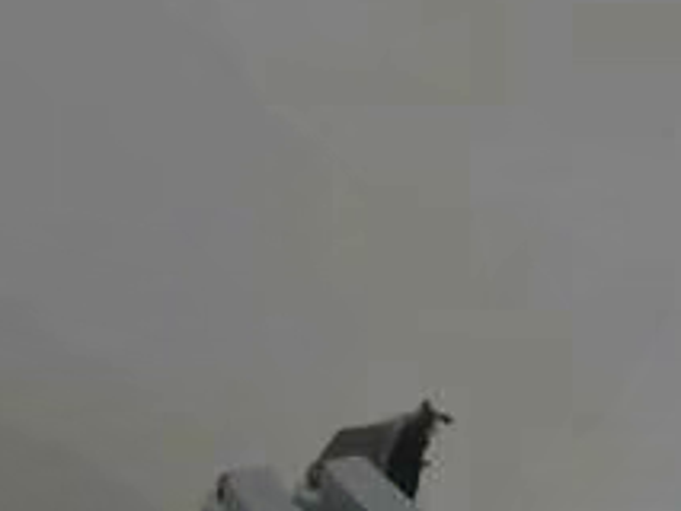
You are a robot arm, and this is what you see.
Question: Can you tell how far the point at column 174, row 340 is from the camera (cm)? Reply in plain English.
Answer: Relative to the camera, the point at column 174, row 340 sits at a depth of 68.7 centimetres.

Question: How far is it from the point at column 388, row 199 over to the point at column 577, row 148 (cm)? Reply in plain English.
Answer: In the real scene, the point at column 388, row 199 and the point at column 577, row 148 are separated by 11.8 centimetres, point to point.

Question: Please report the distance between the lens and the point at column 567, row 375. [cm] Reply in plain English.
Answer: In camera coordinates, the point at column 567, row 375 has a depth of 65.4 centimetres.

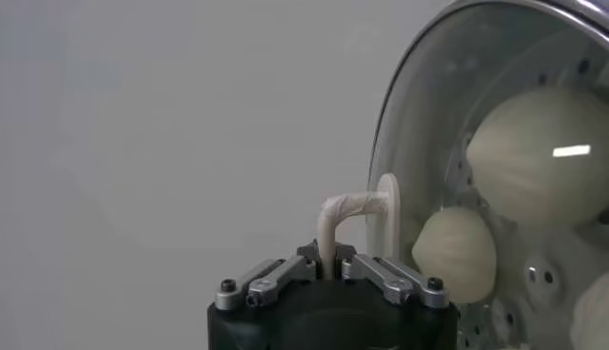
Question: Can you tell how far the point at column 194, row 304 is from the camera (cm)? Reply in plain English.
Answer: Relative to the camera, the point at column 194, row 304 sits at a depth of 49.3 centimetres.

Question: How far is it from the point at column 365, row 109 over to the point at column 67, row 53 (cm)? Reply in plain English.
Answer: In the real scene, the point at column 365, row 109 and the point at column 67, row 53 are separated by 49.4 centimetres, point to point.

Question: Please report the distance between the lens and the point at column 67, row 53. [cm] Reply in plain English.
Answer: In camera coordinates, the point at column 67, row 53 has a depth of 49.7 centimetres.

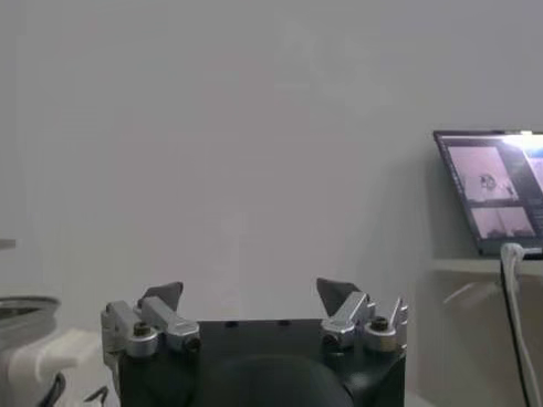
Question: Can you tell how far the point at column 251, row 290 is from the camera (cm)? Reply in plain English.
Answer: Relative to the camera, the point at column 251, row 290 sits at a depth of 66.9 centimetres.

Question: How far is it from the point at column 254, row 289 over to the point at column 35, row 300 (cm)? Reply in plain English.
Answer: In the real scene, the point at column 254, row 289 and the point at column 35, row 300 are separated by 38.1 centimetres, point to point.

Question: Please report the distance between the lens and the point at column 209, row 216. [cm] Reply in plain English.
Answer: In camera coordinates, the point at column 209, row 216 has a depth of 66.9 centimetres.

